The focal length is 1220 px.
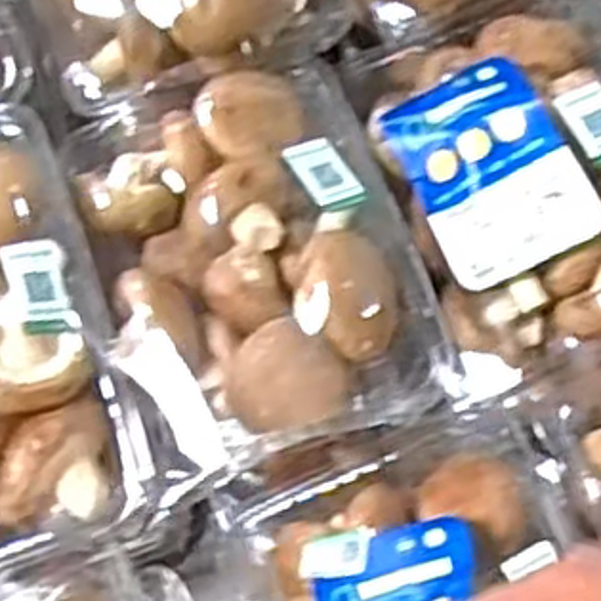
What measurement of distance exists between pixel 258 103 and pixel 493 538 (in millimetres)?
193

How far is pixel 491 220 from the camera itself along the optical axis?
0.467 metres

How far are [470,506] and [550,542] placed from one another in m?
0.036

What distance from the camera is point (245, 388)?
445mm

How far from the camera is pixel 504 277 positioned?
0.469 m

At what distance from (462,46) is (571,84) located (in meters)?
0.050

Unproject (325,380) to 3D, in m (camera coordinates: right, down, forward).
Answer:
(0.009, 0.030, 0.451)

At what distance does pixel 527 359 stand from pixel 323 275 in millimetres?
99

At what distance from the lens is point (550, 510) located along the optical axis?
43.0cm

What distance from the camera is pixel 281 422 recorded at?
17.63 inches

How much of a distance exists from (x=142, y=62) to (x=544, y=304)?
0.632ft

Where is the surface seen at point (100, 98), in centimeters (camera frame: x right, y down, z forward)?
(-8.3, -8.3, 50.5)

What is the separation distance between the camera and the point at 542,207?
0.464m

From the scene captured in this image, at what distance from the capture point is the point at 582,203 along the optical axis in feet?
1.514

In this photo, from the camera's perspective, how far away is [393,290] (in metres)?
0.466

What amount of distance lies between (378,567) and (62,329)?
14.1 cm

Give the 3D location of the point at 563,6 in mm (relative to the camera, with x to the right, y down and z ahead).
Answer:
(116, -129, 536)

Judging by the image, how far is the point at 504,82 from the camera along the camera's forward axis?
49.1 centimetres
